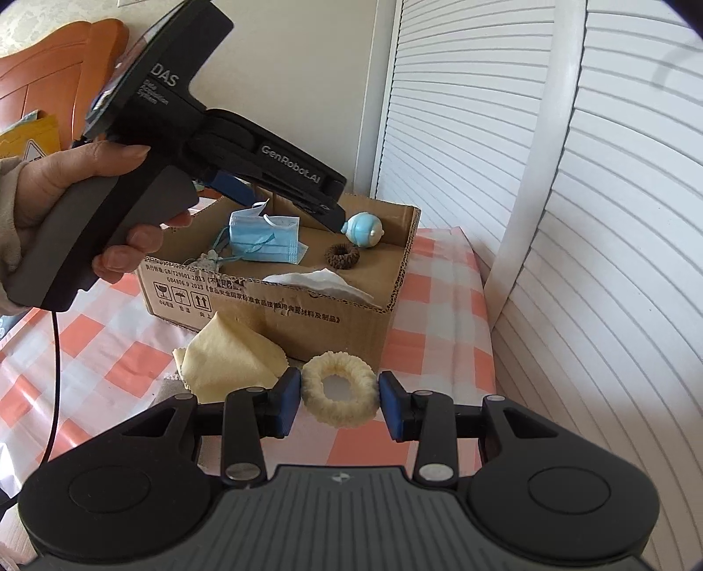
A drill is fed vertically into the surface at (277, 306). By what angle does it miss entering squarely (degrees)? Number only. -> 90
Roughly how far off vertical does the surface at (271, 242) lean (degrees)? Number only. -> 35
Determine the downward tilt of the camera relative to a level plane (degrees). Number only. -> 35
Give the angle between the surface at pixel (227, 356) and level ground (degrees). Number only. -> 22
